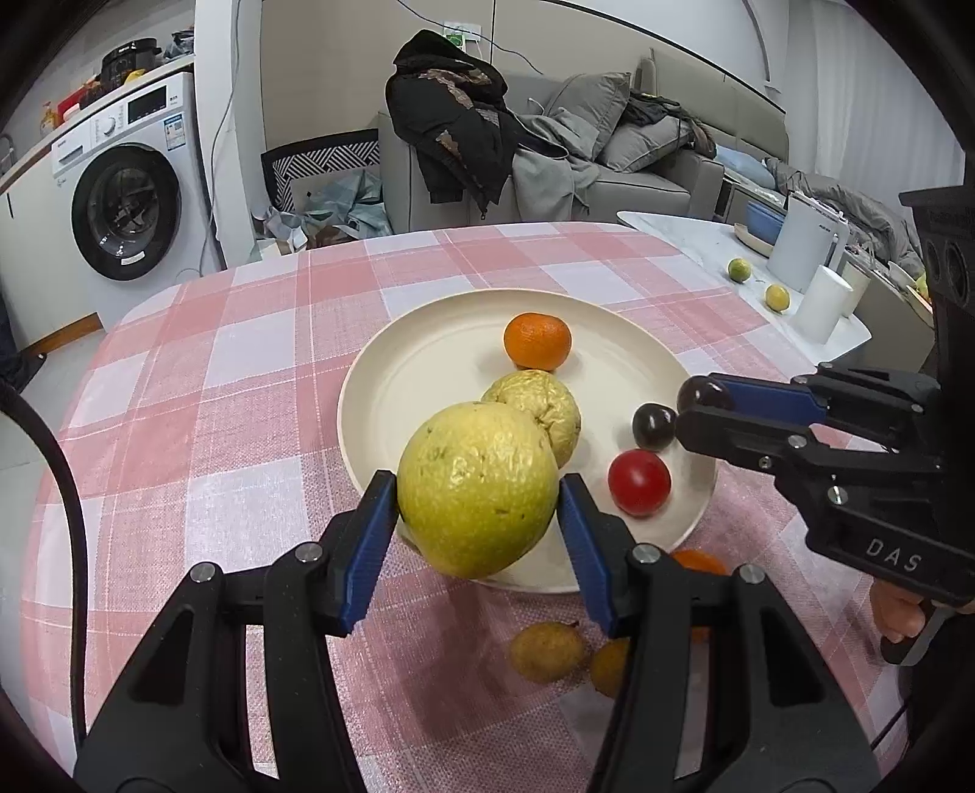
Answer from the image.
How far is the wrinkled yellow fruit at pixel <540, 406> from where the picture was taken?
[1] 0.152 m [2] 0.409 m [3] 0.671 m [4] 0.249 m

[1]

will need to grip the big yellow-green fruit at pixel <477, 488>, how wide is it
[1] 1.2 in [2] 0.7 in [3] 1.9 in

[3]

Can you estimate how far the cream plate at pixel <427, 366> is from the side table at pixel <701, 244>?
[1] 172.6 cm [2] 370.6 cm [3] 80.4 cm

[3]

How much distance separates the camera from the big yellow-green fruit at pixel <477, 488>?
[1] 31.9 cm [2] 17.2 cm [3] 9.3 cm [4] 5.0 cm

[3]

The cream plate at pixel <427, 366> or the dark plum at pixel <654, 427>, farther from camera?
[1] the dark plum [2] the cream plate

[2]

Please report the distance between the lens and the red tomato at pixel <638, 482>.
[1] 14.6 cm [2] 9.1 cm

[1]

